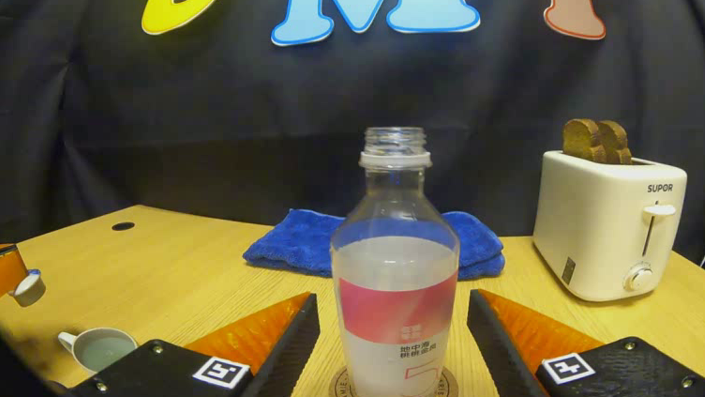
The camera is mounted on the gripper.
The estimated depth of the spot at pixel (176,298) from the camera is 301 millimetres.
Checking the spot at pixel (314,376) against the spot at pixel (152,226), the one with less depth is the spot at pixel (314,376).
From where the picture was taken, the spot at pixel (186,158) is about 560 millimetres away.
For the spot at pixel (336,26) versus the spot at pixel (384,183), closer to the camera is the spot at pixel (384,183).
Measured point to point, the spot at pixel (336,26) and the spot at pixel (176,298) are 509 millimetres apart.
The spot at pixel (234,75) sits 477 millimetres from the camera.
